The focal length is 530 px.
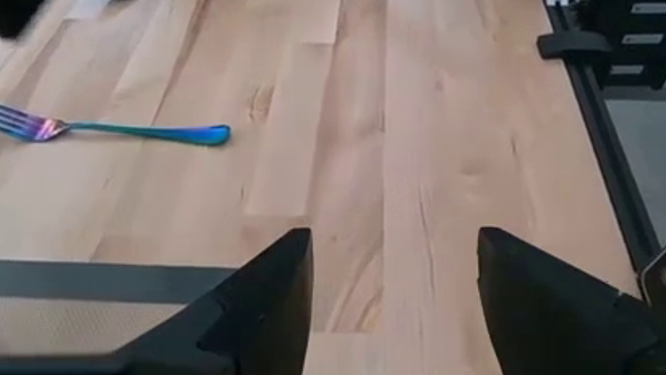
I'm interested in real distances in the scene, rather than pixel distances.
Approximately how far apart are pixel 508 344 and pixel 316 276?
0.23 metres

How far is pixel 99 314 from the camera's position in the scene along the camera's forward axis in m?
0.32

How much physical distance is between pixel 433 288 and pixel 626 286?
11.1cm

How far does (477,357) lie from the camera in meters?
0.28

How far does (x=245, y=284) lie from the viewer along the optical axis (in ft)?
0.26

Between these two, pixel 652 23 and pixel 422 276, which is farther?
pixel 652 23

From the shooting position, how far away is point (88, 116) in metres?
0.43

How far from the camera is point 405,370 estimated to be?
0.28 metres

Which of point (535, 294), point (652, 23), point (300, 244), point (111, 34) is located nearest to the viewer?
point (535, 294)

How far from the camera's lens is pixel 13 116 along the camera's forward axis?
43.0cm

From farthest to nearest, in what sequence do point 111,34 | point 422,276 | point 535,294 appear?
point 111,34, point 422,276, point 535,294

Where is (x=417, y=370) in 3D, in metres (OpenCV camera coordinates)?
(0.045, 0.096, 0.278)

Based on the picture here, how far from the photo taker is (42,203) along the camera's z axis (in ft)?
1.22

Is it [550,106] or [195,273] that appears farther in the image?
[550,106]

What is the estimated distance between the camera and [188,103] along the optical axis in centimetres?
42.8

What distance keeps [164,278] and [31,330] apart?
0.256 ft

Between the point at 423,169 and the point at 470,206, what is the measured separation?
0.141ft

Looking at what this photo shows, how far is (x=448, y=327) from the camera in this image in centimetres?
29.2

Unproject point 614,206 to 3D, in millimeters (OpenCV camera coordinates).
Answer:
(182, 13, 332)

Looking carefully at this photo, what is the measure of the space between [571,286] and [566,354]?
1.0cm

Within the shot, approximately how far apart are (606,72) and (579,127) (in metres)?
0.09

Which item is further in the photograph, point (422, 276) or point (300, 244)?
point (422, 276)

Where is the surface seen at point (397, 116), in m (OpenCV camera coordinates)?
(0.050, -0.055, 0.400)
